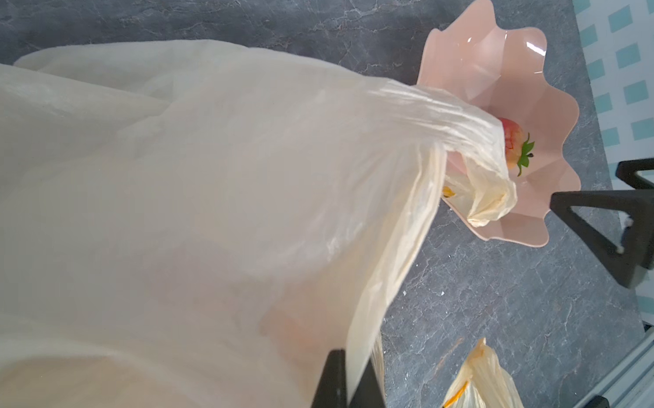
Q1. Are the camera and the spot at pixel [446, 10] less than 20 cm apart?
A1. no

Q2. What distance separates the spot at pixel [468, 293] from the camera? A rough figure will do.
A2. 35 cm

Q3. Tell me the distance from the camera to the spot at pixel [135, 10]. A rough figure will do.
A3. 25 cm

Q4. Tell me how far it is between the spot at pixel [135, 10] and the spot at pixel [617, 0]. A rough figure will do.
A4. 73 cm

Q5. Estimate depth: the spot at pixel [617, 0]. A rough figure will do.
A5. 48 cm

